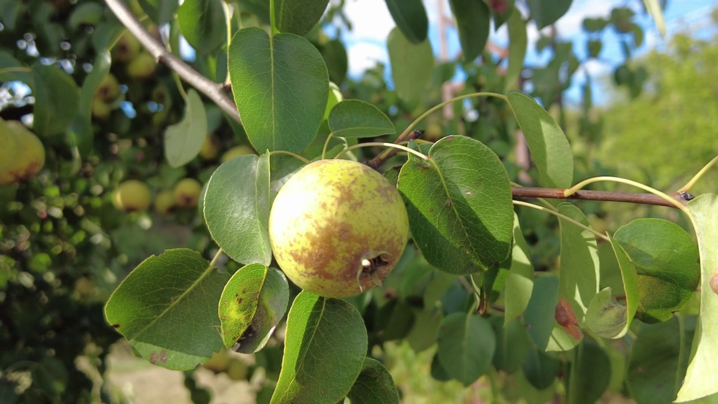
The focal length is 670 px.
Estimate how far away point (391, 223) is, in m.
0.199
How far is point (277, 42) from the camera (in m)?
0.234
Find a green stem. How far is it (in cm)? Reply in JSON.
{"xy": [630, 183], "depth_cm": 23.0}
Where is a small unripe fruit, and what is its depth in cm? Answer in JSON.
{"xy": [338, 227], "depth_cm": 19.4}
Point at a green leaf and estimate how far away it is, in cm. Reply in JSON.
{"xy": [459, 205], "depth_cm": 21.2}
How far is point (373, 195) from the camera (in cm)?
19.9
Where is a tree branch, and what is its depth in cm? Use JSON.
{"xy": [596, 196], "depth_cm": 22.3}
